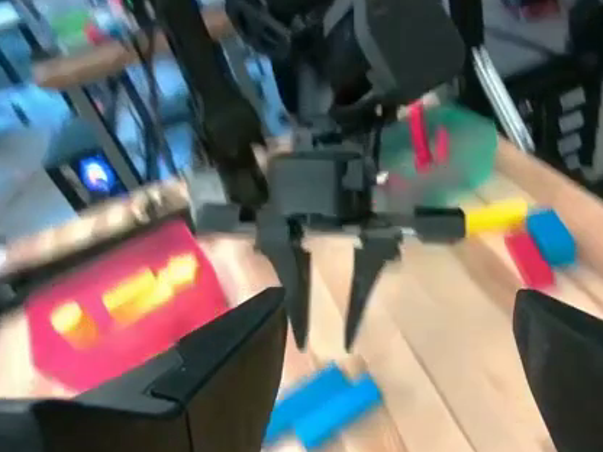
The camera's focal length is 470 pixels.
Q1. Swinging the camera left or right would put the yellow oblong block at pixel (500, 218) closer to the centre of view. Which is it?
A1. right

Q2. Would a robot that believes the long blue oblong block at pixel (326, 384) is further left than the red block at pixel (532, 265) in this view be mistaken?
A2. no

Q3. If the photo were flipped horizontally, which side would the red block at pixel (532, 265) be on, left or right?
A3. left

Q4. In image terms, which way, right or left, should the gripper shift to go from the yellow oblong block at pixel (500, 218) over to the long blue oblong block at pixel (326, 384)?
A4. left

